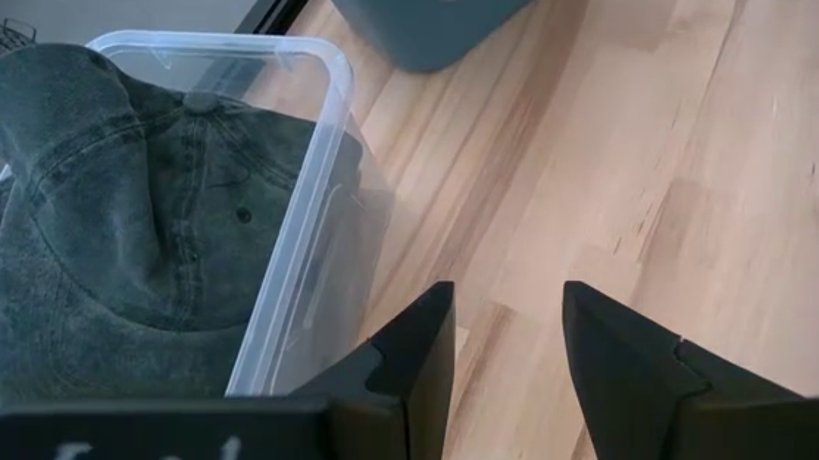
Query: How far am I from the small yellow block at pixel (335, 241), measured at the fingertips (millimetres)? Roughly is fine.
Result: not found
